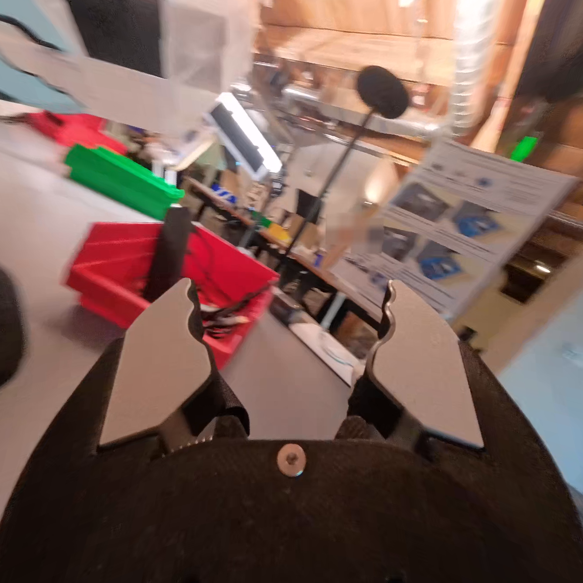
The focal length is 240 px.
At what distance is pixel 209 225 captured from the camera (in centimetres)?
452.5

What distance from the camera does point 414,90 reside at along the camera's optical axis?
127.14 inches

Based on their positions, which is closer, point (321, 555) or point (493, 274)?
point (321, 555)

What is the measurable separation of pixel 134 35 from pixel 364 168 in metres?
5.52

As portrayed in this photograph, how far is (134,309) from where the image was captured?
27.6 cm

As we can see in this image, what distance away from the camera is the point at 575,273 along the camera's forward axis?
12.696 ft

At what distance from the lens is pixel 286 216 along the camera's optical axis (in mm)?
3600

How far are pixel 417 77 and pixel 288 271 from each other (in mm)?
2773

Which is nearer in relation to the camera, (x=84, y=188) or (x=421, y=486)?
(x=421, y=486)

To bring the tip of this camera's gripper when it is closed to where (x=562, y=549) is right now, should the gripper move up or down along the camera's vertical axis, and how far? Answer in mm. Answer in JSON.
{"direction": "down", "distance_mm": 53}

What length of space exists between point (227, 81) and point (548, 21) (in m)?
2.21

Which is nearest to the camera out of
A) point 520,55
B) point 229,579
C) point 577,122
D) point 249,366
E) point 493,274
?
point 229,579

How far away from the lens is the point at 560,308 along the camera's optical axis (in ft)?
11.35

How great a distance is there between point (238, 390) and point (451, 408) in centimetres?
29.8

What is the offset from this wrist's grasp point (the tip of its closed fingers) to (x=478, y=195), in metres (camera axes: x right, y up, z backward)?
(0.410, 0.202, -0.392)

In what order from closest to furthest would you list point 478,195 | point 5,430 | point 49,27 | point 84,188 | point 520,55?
1. point 5,430
2. point 49,27
3. point 478,195
4. point 84,188
5. point 520,55

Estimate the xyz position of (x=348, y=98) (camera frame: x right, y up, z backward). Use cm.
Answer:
(80.1, 271.4, -344.0)

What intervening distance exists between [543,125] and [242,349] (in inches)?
175.74

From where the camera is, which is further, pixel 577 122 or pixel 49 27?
pixel 577 122

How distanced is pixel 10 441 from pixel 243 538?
22.6cm

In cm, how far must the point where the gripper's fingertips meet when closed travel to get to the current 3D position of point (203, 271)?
44.0

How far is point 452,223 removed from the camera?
538mm

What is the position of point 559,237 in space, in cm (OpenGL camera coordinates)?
(499.7, 99.8, -455.6)

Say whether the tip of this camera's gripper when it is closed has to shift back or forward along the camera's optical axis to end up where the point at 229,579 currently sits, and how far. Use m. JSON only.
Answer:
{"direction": "back", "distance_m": 0.108}

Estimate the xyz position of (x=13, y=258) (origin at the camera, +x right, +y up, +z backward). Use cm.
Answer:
(-34.3, 4.0, -30.1)

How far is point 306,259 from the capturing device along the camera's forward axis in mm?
2169

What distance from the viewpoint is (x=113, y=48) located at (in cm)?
18.5
